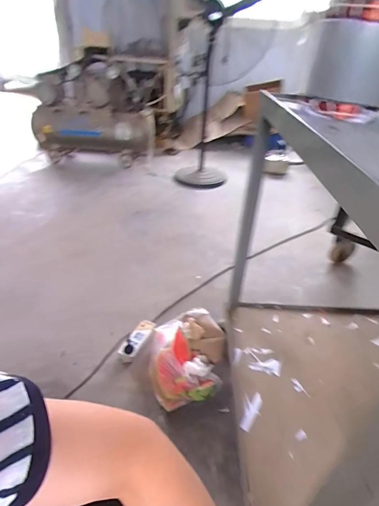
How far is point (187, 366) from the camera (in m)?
0.915
